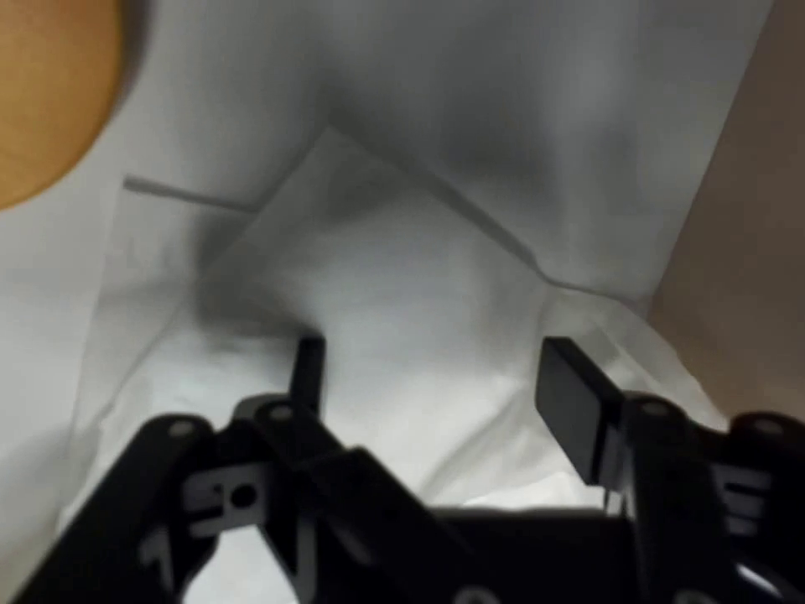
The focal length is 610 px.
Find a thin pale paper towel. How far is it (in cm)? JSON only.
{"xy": [360, 265], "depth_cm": 15.2}
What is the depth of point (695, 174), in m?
0.161
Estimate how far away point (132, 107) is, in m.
0.122
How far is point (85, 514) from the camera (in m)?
0.093
